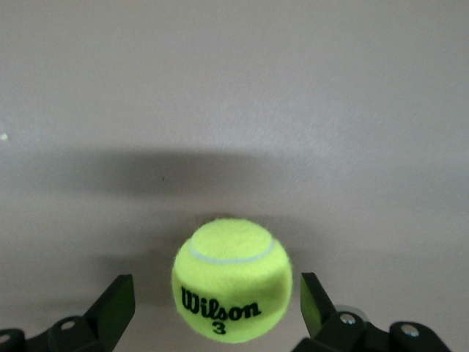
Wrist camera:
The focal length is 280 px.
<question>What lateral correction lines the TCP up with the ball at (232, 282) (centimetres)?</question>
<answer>Right by 0.9 cm</answer>
